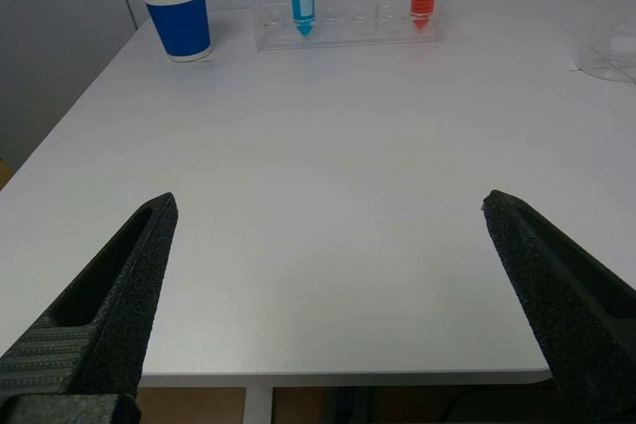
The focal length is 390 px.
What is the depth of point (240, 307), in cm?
25.0
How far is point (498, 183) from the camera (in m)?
0.315
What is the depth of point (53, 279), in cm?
27.5
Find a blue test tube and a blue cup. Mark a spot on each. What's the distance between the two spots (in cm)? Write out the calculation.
Blue test tube: pixel (304, 20), depth ≈ 50.8 cm
Blue cup: pixel (185, 19), depth ≈ 46.4 cm
Gap across the image ≈ 14.3 cm
Depth gap = 50.8 - 46.4 = 4.4 cm
Total distance = √(gap across the image² + depth gap²) = √(14.3² + 4.4²) = 15.0 cm
